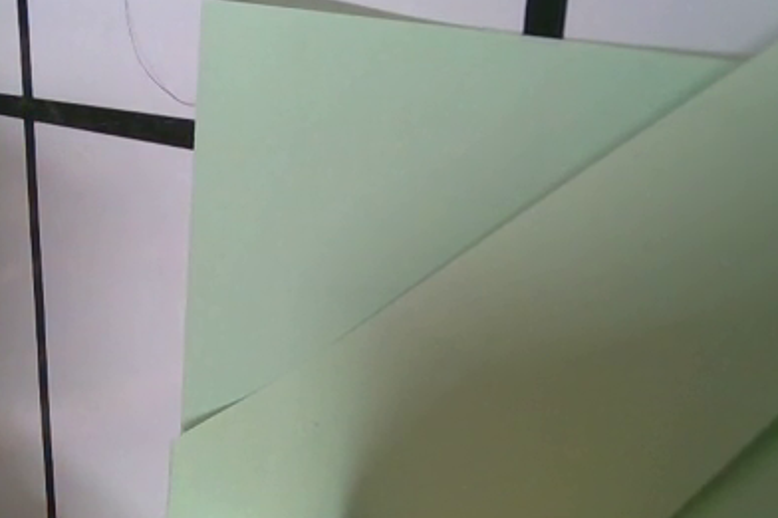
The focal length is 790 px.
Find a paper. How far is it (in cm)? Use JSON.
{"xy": [528, 413], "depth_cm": 7.5}
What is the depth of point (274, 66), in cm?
9.1
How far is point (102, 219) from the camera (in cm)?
12.5
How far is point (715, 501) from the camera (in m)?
0.064
